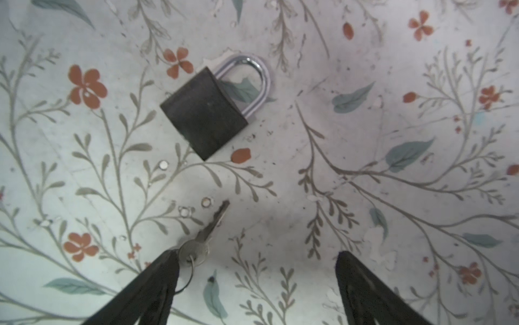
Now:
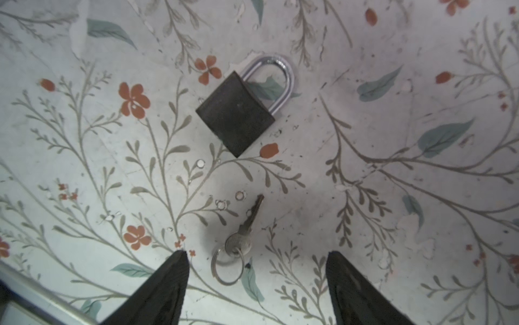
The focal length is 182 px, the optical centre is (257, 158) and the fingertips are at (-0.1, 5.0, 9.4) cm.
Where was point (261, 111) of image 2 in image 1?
[233, 113]
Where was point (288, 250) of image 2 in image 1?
[255, 262]
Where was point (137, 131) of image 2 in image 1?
[89, 123]
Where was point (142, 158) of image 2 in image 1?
[92, 155]
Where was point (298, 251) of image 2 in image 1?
[266, 263]
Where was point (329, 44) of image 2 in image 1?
[307, 52]
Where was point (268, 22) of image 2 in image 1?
[247, 21]
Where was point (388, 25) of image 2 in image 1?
[363, 41]
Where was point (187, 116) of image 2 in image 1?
[151, 111]
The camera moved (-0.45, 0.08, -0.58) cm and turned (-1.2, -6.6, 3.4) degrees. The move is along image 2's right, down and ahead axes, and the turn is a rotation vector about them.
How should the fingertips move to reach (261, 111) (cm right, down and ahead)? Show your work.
In image 1: (233, 113)
Lens distortion: small
Corrected for the turn = (233, 113) rotated by (1.2, 6.6, -3.4) degrees = (251, 110)
Disparity in x = 251 - 261 = -10 px
Pixels from centre = 251 - 257 = -6 px
Depth = (focal length * move right - pixels from centre * move ahead) / disparity = (182 * (-0.45) - (-6) * (-0.58)) / (-10) = (-81.9 - 3.48) / (-10) = -85.38 / (-10) = 8.5 cm
Right of the camera = (x - centre x) * depth / focal length = (261 - 257) * 8.5 / 182 = 0.2 cm
Down from the camera = (y - centre y) * depth / focal length = (111 - 158) * 8.5 / 182 = -2.2 cm
From the fingertips = (right, down, depth) - fingertips = (0.2, -2.2, 8.5) - (-0.1, 5.0, 9.4) = (0.3, -7.2, -0.9) cm
Between the fingers? no
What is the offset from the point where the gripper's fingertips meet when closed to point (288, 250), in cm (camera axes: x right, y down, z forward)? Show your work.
In image 1: (255, 262)
Lens distortion: small
Corrected for the turn = (255, 262) rotated by (1.2, 6.6, -3.4) degrees = (282, 257)
Disparity in y = 257 - 250 = 7 px, too small to triangulate
Depth by eye: about 11.1 cm
Right of the camera: about 1.9 cm
Down from the camera: about 5.3 cm
From the fingertips = (right, down, depth) - fingertips = (1.9, 5.3, 11.1) - (-0.1, 5.0, 9.4) = (2.0, 0.3, 1.7) cm
Between the fingers? maybe
